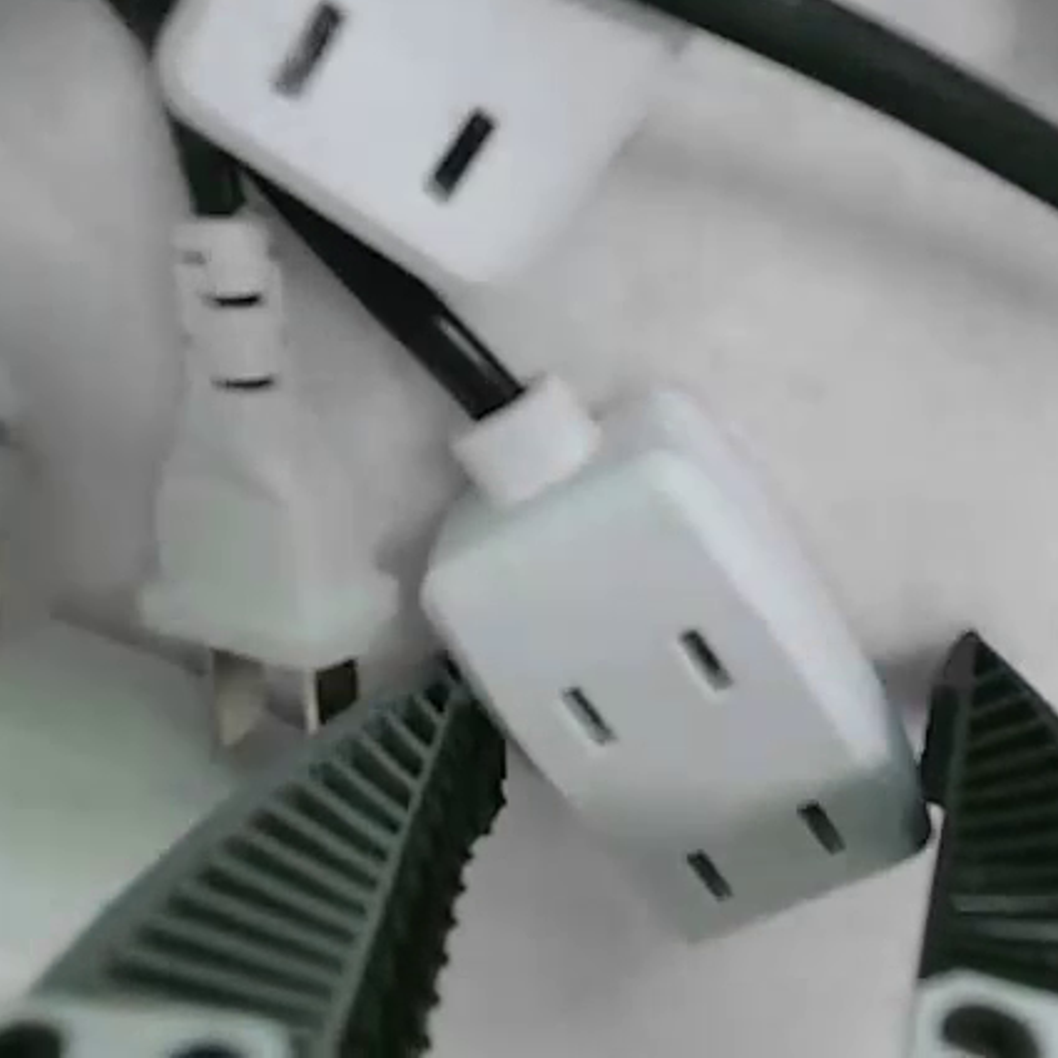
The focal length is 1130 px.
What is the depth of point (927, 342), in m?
0.102
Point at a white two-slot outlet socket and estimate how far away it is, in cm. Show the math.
Pixel: (668, 683)
Edge pixels: (539, 770), (822, 593)
Size in pixels = √((822 - 539)² + (770 - 593)²) = 334 px
Physical size ≈ 3.4 cm
Distance = focal length × physical size / size in pixels = 1130 × 3.4 / 334 = 11.5 cm
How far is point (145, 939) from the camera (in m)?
0.084
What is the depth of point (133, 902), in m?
0.087
